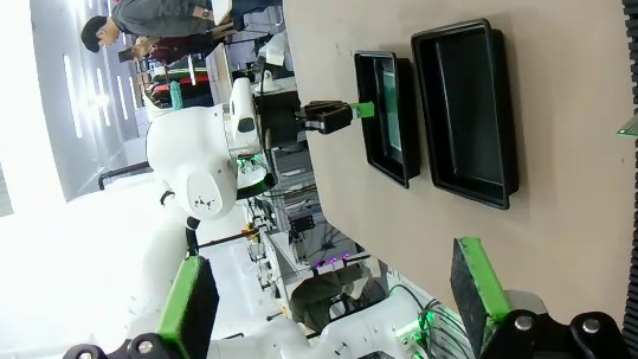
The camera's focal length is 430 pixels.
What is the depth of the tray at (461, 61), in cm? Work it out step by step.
True span ~ 19.0 cm
Edges: (455, 25), (481, 201)
Span in pixels = sqrt((481 - 455)**2 + (201 - 25)**2) = 178 px
Depth = focal length * true span / span in pixels = 430 * 19.0 / 178 = 45.9 cm
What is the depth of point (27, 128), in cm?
316.5
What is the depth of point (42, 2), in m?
3.317
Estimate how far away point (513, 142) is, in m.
0.412
